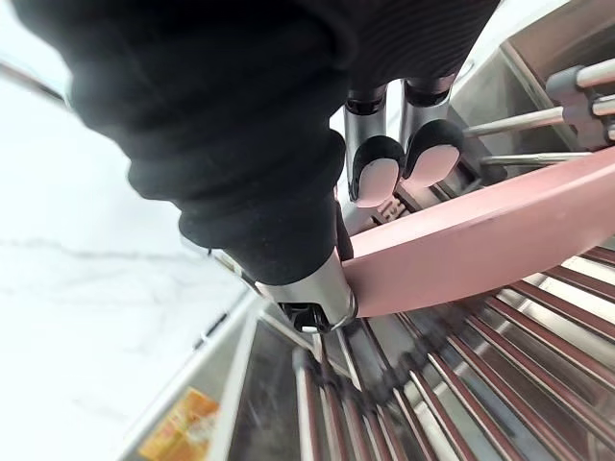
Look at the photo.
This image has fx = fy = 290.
Measured from the camera, the spot at pixel <36, 317> is 38.4 cm away.
The estimated depth of the spot at pixel <64, 369> from the camera is 39.9 cm.
Along the camera's viewing axis, the spot at pixel <179, 351> is 41.2 cm out.
Seen from the camera, the spot at pixel <425, 222> lies at a depth of 9.9 cm.
